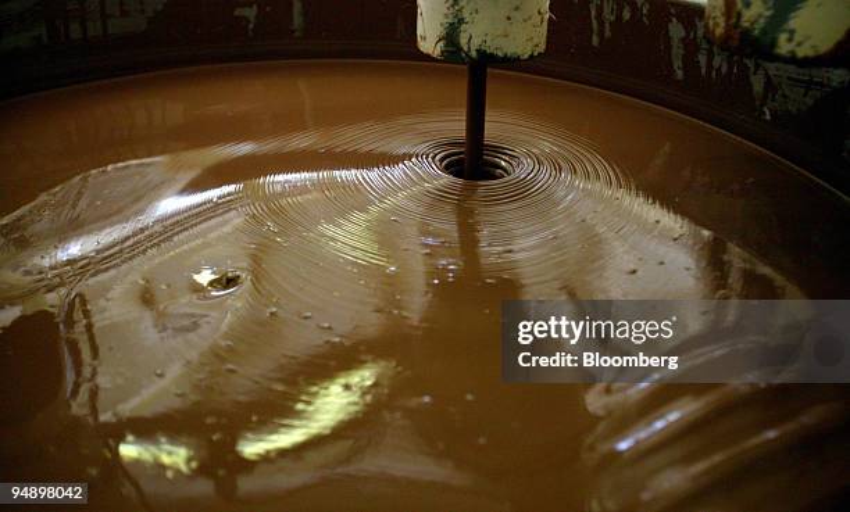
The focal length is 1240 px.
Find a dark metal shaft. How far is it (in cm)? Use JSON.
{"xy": [475, 120], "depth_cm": 160.0}
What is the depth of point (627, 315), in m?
1.326
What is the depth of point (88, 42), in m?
1.953
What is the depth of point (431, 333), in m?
1.297
